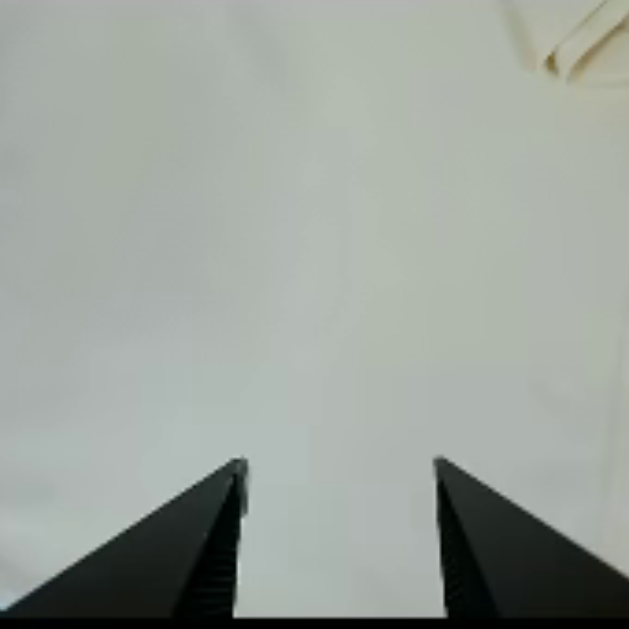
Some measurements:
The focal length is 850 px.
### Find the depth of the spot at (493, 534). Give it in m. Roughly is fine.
0.13 m, roughly.

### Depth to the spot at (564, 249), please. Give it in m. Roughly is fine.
Somewhere near 0.30 m.

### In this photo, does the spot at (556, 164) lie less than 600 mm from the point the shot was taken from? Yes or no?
Yes

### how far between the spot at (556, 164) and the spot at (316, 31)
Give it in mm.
About 98 mm.

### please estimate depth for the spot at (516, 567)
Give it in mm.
I'd estimate 116 mm.

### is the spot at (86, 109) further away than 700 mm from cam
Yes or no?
No

